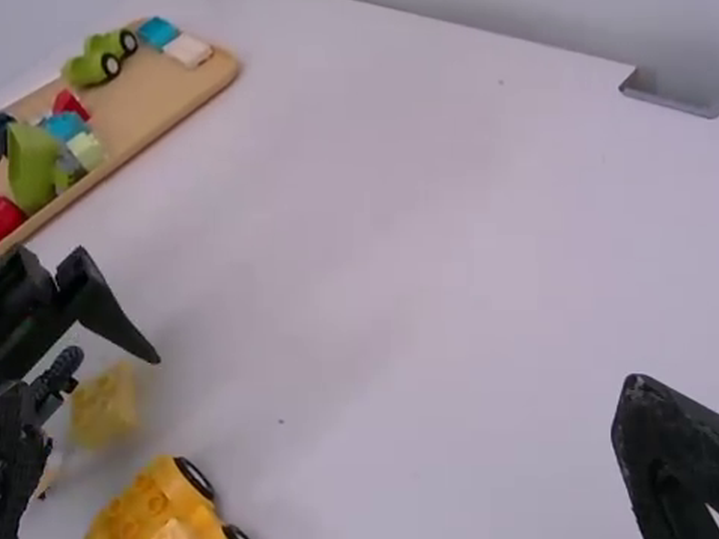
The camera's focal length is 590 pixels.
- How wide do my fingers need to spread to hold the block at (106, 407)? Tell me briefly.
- Just about 4.0 cm.
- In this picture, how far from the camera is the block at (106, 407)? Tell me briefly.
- 34.4 cm from the camera.
